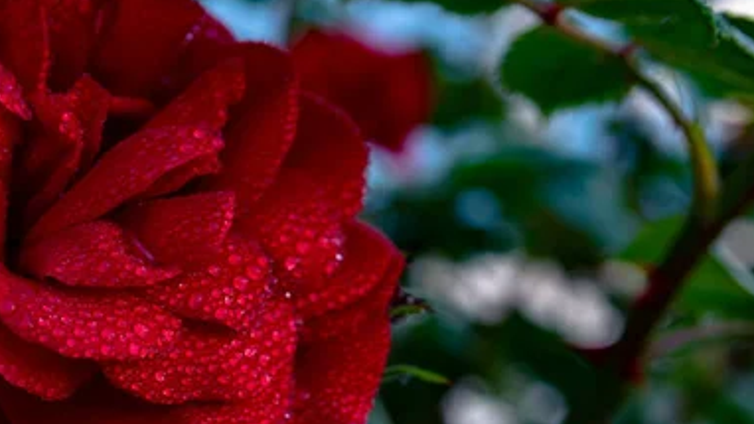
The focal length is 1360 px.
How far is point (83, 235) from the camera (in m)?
0.152
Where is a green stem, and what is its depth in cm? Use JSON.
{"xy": [638, 77], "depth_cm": 21.4}
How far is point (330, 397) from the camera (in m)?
0.159
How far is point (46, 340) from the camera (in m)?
0.141
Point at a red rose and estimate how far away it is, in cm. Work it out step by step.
Location: (368, 83)
Edge pixels: (295, 42), (427, 117)
Span in the image = √((427 - 295)² + (117 - 42)²) = 152 px
Real span ≈ 4.4 cm
Distance = focal length · real span / span in the image = 1360 · 4.4 / 152 = 39.4 cm
